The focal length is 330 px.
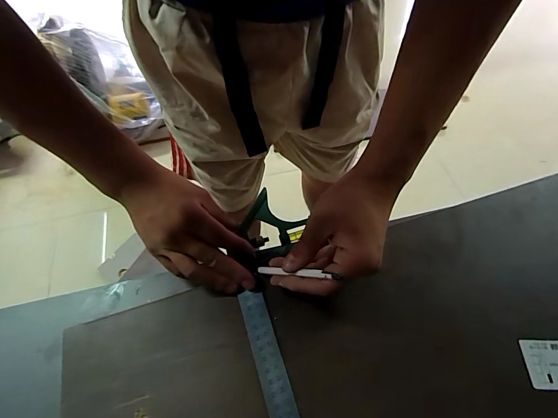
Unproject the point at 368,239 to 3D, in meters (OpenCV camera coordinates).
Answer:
(0.076, 0.026, 0.283)

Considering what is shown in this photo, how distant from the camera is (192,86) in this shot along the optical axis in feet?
1.514

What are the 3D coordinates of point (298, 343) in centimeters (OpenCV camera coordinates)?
(1.9, 13.3, 32.7)

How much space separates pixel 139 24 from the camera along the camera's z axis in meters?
0.423

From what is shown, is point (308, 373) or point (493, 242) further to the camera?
point (493, 242)

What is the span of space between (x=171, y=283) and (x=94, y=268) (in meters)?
1.155

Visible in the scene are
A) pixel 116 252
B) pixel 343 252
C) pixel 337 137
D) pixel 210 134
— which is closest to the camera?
pixel 343 252

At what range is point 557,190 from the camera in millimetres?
389

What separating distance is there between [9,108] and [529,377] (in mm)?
523

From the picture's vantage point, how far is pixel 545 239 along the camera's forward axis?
36.4cm

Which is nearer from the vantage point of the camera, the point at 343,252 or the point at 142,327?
the point at 343,252

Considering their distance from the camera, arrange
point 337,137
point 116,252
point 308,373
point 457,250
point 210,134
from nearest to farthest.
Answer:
point 308,373
point 457,250
point 210,134
point 337,137
point 116,252

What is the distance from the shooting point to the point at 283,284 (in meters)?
0.308

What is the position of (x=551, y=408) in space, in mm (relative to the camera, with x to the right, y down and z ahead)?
(230, 169, 282)

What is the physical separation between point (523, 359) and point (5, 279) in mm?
1491

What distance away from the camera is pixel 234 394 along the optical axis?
297mm

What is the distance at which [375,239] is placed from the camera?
0.935 feet

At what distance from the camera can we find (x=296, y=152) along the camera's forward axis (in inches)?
28.74

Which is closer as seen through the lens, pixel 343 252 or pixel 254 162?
pixel 343 252

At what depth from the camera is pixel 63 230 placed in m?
1.350

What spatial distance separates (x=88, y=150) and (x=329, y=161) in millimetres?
456

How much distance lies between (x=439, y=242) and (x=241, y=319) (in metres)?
0.229

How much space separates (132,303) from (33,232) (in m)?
1.235
